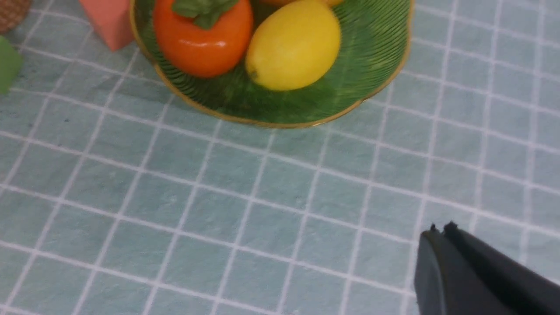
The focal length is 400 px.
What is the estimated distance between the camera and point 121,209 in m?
0.32

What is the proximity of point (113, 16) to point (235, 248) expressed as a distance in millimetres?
221

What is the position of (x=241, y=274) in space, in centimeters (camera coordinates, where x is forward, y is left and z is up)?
(31.5, 3.7, -8.7)

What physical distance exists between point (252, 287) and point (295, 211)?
7.1cm

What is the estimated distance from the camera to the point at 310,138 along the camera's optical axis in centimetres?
36.1

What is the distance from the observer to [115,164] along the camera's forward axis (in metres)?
0.33

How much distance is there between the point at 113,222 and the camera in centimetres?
31.9

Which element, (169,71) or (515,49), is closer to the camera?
(169,71)

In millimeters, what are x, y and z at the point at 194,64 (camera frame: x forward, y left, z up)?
(323, 76, 82)

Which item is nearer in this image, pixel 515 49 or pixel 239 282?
pixel 239 282

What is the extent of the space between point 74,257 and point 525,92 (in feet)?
1.43

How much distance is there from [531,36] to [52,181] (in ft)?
1.59

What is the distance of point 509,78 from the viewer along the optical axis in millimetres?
403

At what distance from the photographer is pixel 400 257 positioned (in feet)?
1.09

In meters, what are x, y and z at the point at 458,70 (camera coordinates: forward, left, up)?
(0.401, -0.171, 0.095)

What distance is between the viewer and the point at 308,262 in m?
0.32

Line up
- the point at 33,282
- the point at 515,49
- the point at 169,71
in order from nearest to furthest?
the point at 33,282 < the point at 169,71 < the point at 515,49

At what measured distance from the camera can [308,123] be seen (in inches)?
12.66

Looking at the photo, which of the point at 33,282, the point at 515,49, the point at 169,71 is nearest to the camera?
the point at 33,282

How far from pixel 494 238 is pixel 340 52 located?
22.1 cm

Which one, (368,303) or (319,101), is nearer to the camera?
(368,303)

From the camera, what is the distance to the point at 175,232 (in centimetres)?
32.2

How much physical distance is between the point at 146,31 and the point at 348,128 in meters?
0.20
